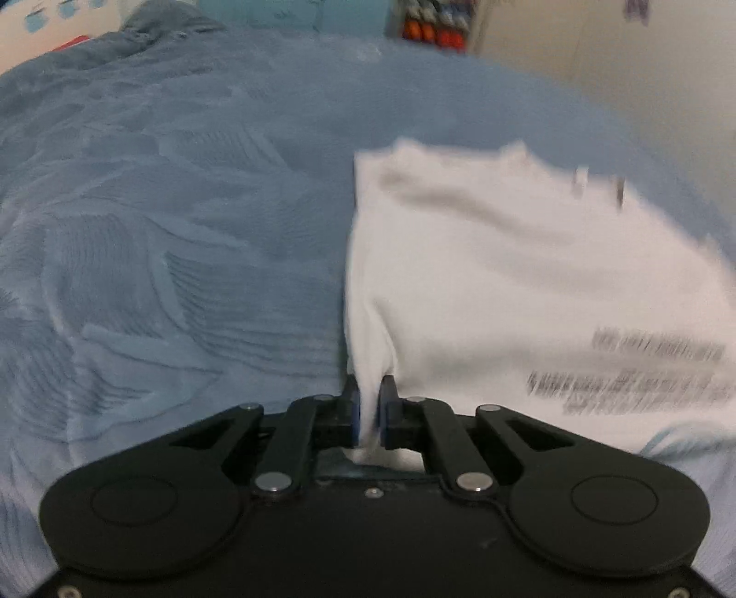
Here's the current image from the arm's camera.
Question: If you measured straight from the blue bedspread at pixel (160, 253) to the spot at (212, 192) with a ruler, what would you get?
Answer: 7.7 centimetres.

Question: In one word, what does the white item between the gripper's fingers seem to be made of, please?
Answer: Fabric

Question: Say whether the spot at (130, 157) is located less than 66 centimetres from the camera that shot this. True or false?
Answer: True.

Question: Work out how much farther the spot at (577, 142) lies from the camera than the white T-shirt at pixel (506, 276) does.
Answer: 26.6 centimetres.

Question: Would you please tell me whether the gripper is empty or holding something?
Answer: The gripper is closed on an edge of the white item.

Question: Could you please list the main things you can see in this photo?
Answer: A black gripper, a piece of white fabric with dark printed lines, and a blue textured bed cover are in view, with some blurry furniture behind.

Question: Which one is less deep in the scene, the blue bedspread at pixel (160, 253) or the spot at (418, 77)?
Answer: The blue bedspread at pixel (160, 253).

